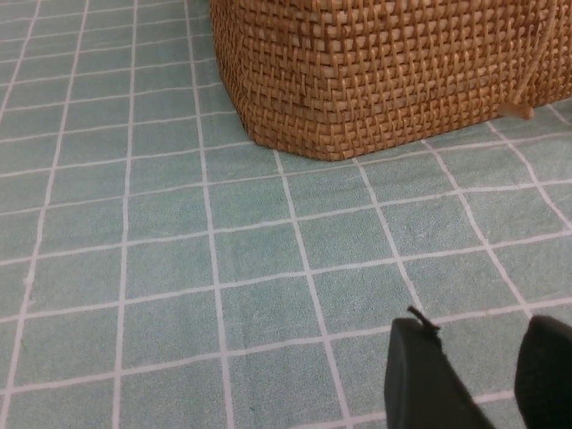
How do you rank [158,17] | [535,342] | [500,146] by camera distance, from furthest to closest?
[158,17]
[500,146]
[535,342]

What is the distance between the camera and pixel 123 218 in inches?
12.40

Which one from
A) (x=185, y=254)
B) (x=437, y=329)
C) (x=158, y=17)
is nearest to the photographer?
(x=437, y=329)

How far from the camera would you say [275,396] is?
9.20 inches

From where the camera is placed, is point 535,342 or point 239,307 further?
point 239,307

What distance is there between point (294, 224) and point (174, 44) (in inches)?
9.54

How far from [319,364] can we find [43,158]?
236 mm

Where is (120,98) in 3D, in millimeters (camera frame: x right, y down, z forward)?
(-126, -89, 409)

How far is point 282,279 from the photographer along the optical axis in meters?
0.28

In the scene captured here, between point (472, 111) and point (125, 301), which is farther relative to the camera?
point (472, 111)

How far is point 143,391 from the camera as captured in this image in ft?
0.78

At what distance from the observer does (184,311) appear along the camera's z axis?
10.50 inches

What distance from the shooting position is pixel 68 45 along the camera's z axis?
1.545 ft

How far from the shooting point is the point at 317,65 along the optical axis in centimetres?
30.0

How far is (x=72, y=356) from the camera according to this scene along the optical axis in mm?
250

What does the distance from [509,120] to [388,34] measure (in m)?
0.12

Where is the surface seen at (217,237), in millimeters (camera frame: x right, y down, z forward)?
(-39, 13, 302)

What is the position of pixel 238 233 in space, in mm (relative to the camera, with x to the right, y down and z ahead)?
(-27, 11, 304)

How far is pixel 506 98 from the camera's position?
36.1 centimetres

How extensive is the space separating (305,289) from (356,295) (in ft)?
0.09

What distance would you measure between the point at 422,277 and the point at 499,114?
155mm

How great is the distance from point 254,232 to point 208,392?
9.9 centimetres

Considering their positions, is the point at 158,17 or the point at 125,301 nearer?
the point at 125,301
